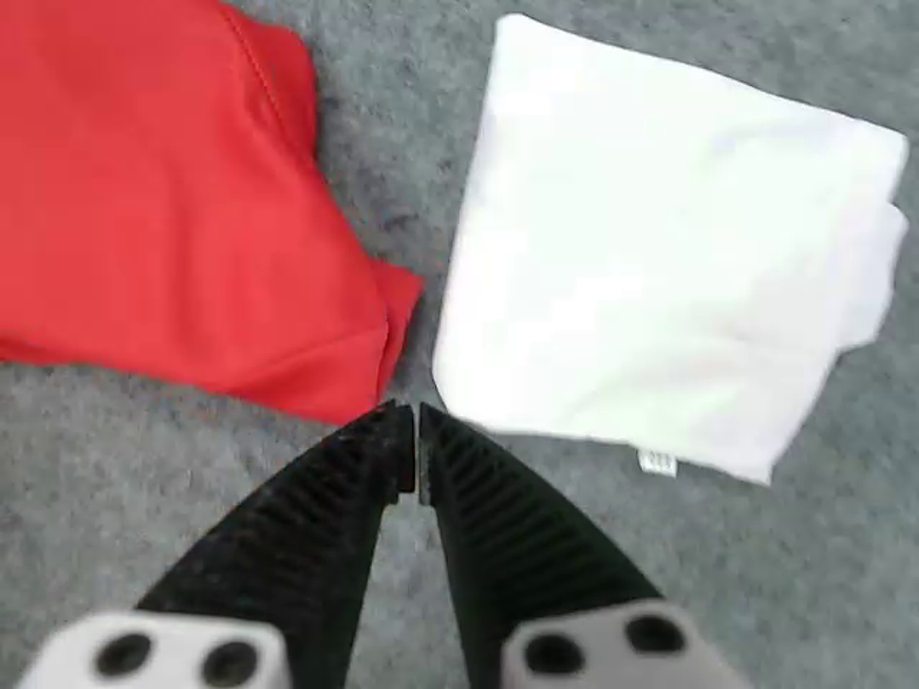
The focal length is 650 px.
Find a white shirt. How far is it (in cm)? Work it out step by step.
Location: (661, 274)
Opposite edges: (460, 214), (889, 299)
Apparent size = sqrt((889 - 460)^2 + (299 - 214)^2) = 437 px
Physical size ≈ 17.2 cm
Distance = focal length * physical size / apparent size = 650 * 17.2 / 437 = 25.6 cm
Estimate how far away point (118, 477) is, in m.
0.252
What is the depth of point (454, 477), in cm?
11.2
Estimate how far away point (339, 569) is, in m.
0.090
